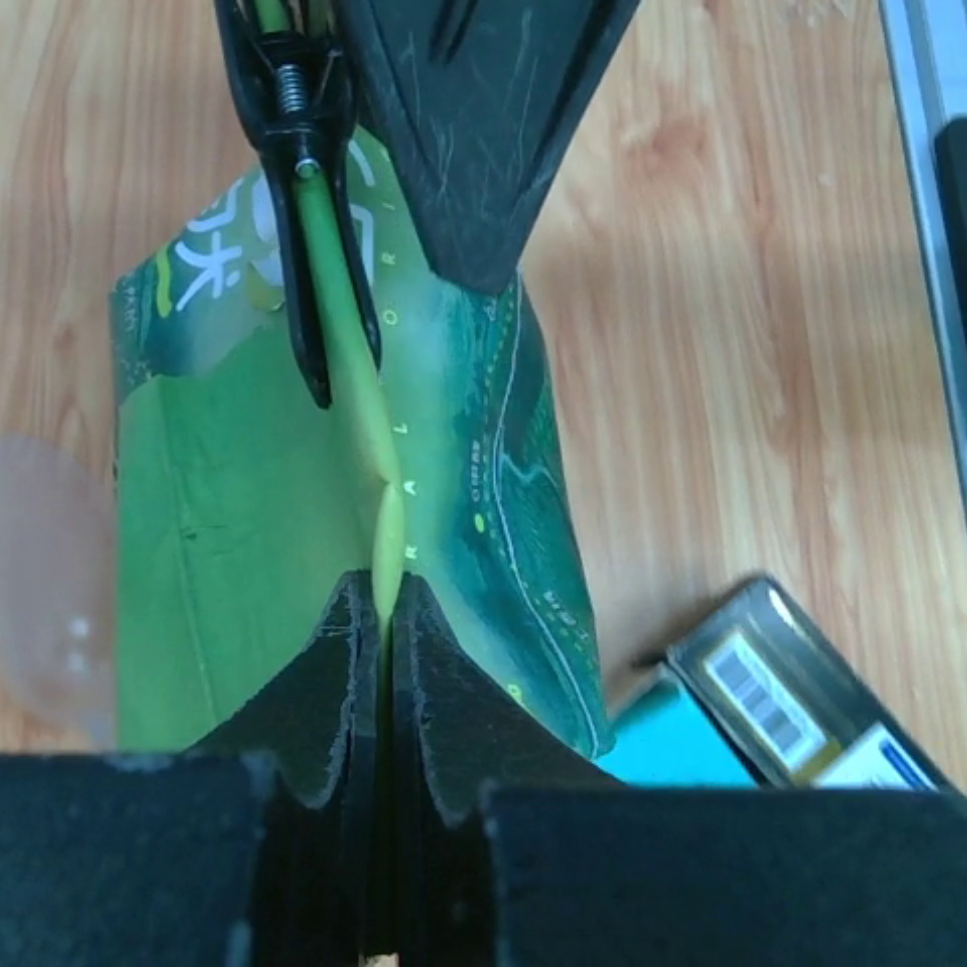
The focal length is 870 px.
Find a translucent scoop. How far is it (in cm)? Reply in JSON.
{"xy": [37, 504], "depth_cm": 33.4}
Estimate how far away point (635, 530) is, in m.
0.345
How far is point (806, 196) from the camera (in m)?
0.390
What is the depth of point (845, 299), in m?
0.378
